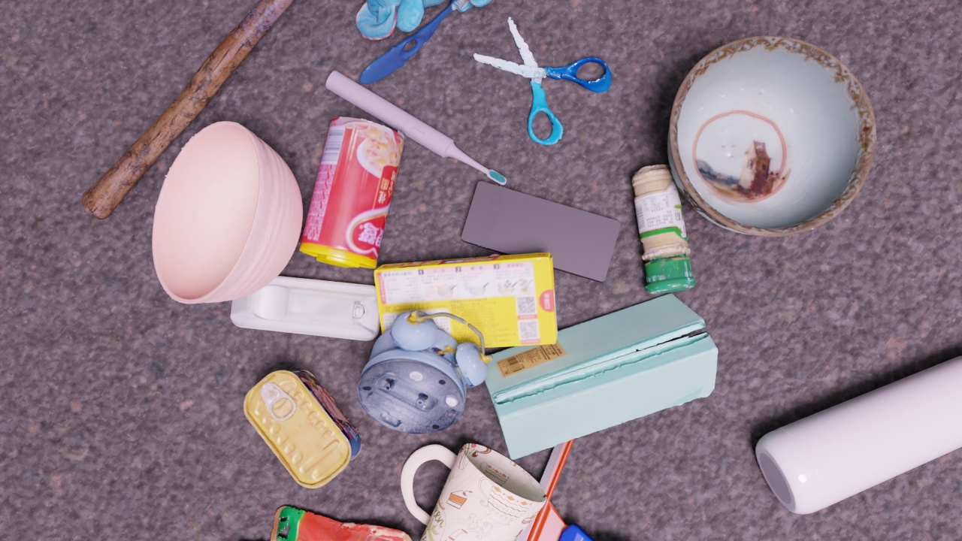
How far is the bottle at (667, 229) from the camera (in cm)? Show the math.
Edge pixels: (652, 165), (671, 291)
Physical span across the view ≈ 11.2 cm
Span in the image = sqrt((671 - 652)^2 + (291 - 165)^2) = 127 px
Focal length ≈ 690 px
Depth = focal length * physical span / span in the image = 690 * 11.2 / 127 = 60.9 cm
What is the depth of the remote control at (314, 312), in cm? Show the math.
Edge pixels: (231, 303), (379, 319)
Physical span across the view ≈ 13.2 cm
Span in the image = sqrt((379 - 231)^2 + (319 - 303)^2) = 149 px
Depth = focal length * physical span / span in the image = 690 * 13.2 / 149 = 61.1 cm
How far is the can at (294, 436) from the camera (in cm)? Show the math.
Edge pixels: (264, 377), (339, 473)
Physical span across the view ≈ 10.4 cm
Span in the image = sqrt((339 - 264)^2 + (473 - 377)^2) = 122 px
Depth = focal length * physical span / span in the image = 690 * 10.4 / 122 = 58.8 cm
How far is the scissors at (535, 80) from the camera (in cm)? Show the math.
Edge pixels: (474, 53), (562, 138)
Physical span across the view ≈ 11.2 cm
Span in the image = sqrt((562 - 474)^2 + (138 - 53)^2) = 122 px
Depth = focal length * physical span / span in the image = 690 * 11.2 / 122 = 63.3 cm
